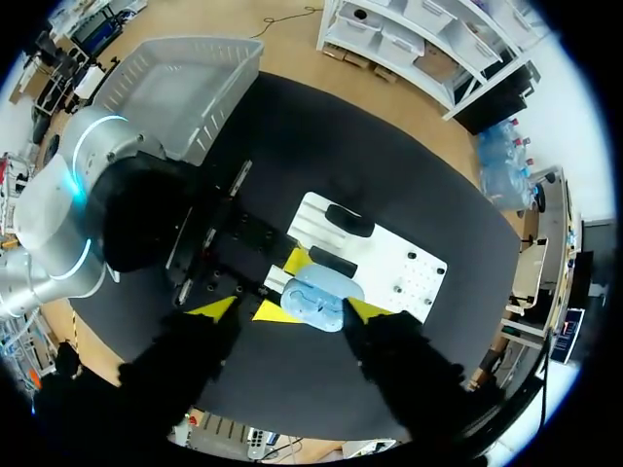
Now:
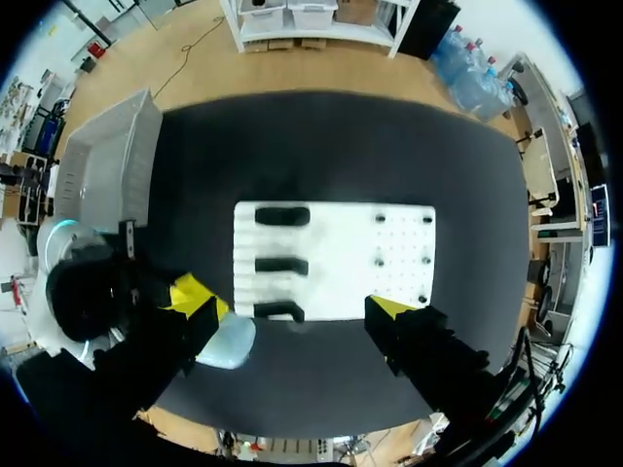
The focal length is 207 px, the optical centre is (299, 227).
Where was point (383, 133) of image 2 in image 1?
[435, 190]
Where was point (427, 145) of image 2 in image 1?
[460, 214]
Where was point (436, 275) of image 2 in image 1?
[429, 316]
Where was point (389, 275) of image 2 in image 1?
[399, 302]
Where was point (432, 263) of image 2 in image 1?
[430, 305]
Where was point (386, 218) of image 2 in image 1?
[415, 257]
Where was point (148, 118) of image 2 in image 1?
[250, 69]
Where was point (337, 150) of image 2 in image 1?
[400, 187]
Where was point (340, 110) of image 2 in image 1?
[413, 156]
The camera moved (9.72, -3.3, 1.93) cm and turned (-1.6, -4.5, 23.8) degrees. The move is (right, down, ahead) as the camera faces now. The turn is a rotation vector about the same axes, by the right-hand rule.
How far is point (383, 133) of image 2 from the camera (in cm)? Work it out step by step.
In image 1: (435, 190)
Lens distortion: too large to triangulate
Depth ≈ 27.9 cm
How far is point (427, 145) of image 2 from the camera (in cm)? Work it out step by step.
In image 1: (460, 214)
Lens distortion: too large to triangulate
Depth ≈ 27.7 cm
